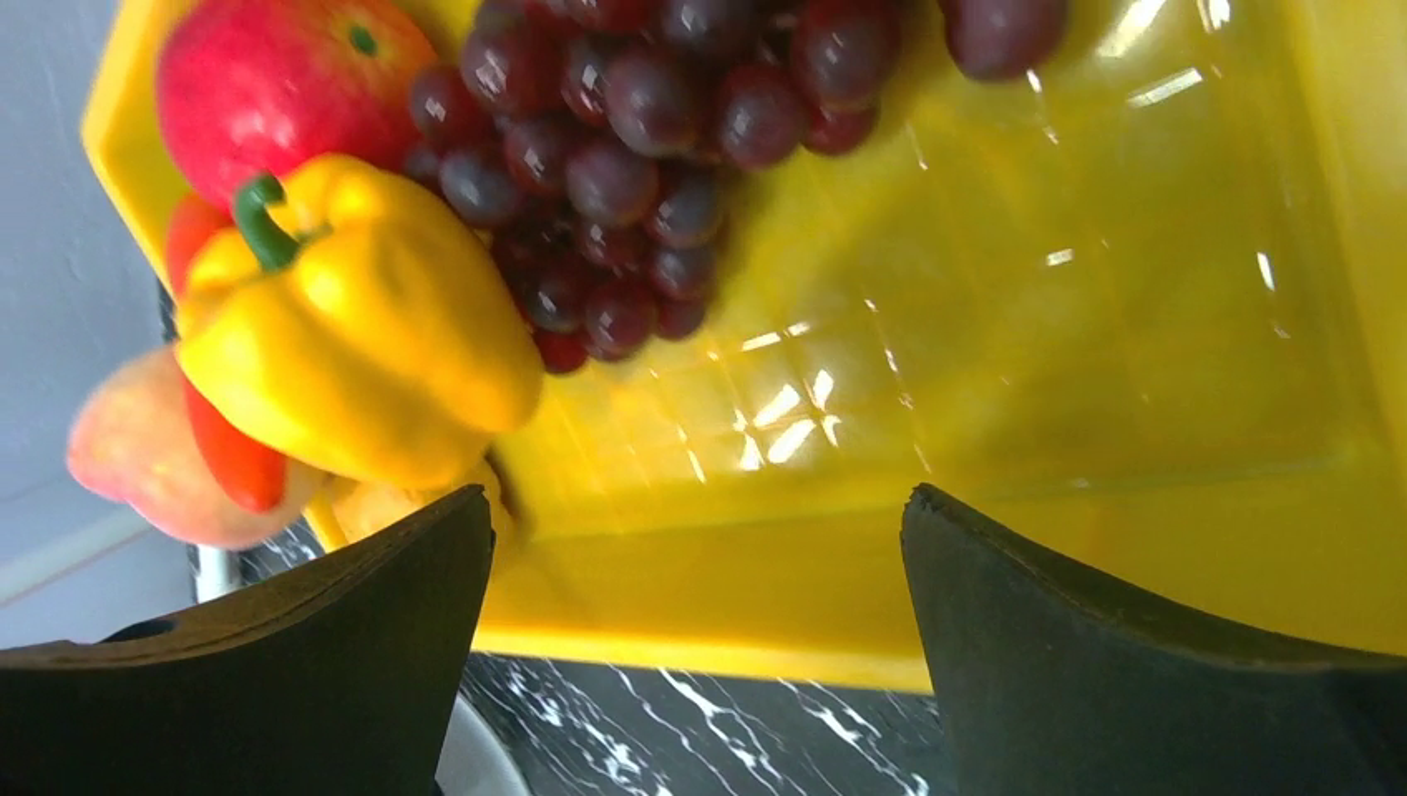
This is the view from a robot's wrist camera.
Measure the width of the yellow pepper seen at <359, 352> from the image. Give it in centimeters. 9.1
